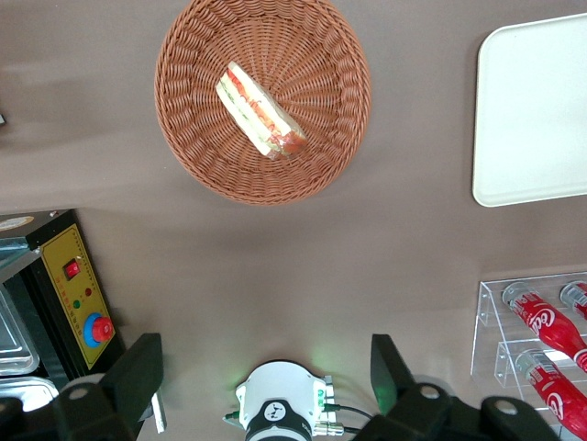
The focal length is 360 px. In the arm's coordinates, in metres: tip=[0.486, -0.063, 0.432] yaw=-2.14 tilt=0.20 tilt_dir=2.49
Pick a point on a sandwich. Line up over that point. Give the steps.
Sandwich: pixel (260, 113)
Going straight down, the gripper lands at: (290, 162)
Offset right in the picture ≈ -0.032 m
Offset up in the picture ≈ 0.080 m
Picture right, in the arm's axes = (cos(yaw), sin(yaw)) = (cos(-2.14), sin(-2.14)) = (-0.539, -0.842)
Picture up, in the arm's axes = (-sin(yaw), cos(yaw)) = (0.842, -0.539)
Move = offset right × picture right + offset up × picture up = -0.032 × (-0.539, -0.842) + 0.080 × (0.842, -0.539) = (0.085, -0.016) m
Goal = tip + move = (0.486, -0.063) + (0.085, -0.016) = (0.571, -0.079) m
Length of the move = √(0.085² + (-0.016)²) = 0.086 m
Already lined up (within 0.02 m)? 0.086 ≥ 0.02, so no
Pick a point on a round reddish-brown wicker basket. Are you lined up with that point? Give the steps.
Round reddish-brown wicker basket: pixel (198, 152)
Going straight down, the gripper lands at: (290, 162)
Offset right in the picture ≈ -0.136 m
Offset up in the picture ≈ 0.022 m
Picture right, in the arm's axes = (cos(yaw), sin(yaw)) = (cos(-2.14), sin(-2.14)) = (-0.539, -0.842)
Picture up, in the arm's axes = (-sin(yaw), cos(yaw)) = (0.842, -0.539)
Move = offset right × picture right + offset up × picture up = -0.136 × (-0.539, -0.842) + 0.022 × (0.842, -0.539) = (0.092, 0.103) m
Goal = tip + move = (0.486, -0.063) + (0.092, 0.103) = (0.578, 0.040) m
Length of the move = √(0.092² + 0.103²) = 0.138 m
Lined up (within 0.02 m)? 0.138 ≥ 0.02, so no
